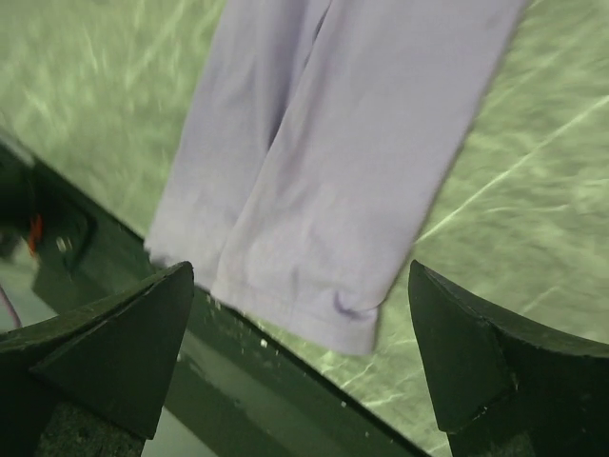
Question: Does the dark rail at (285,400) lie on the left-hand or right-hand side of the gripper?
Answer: left

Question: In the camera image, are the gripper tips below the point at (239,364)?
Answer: no

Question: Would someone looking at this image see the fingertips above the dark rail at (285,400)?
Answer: yes

